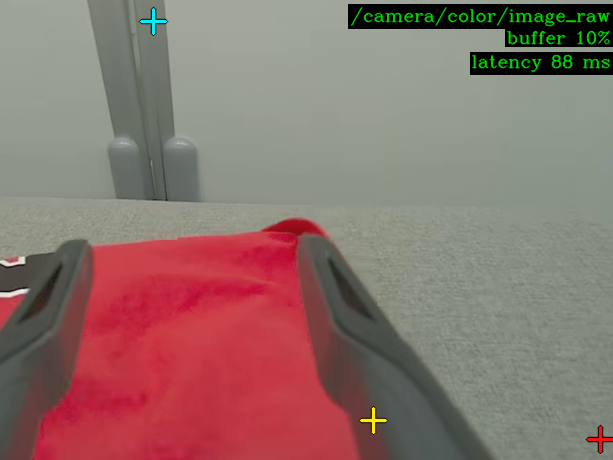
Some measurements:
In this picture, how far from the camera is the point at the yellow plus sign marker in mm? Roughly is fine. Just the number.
77

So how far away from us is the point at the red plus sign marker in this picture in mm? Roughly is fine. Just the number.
228

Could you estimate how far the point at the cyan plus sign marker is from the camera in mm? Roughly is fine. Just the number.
486

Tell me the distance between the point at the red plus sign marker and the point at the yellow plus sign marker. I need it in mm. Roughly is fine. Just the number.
190

